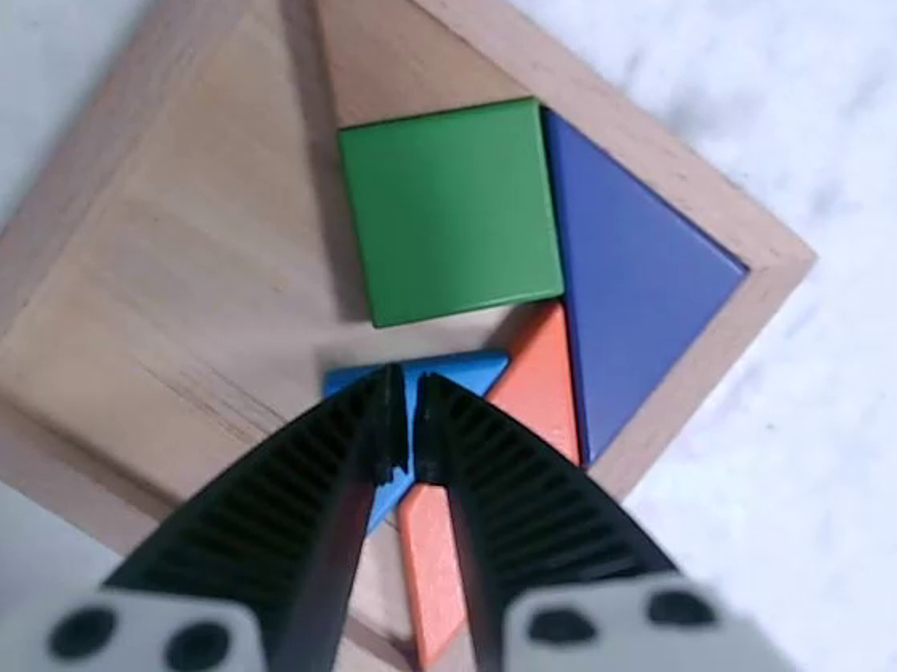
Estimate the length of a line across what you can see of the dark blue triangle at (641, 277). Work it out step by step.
Physical size ≈ 3.3 cm
Endpoints: (564, 287), (743, 265)
Size in the image = sqrt((743 - 564)^2 + (287 - 265)^2) = 180 px
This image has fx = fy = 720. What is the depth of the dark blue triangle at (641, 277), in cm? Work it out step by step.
Distance = focal length * physical size / size in the image = 720 * 3.3 / 180 = 13.2 cm
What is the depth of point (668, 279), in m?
0.130
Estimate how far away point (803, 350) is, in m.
0.144
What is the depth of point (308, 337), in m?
0.134
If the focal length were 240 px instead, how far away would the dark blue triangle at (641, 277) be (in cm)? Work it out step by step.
Distance = focal length * physical size / size in the image = 240 * 3.3 / 180 = 4.4 cm
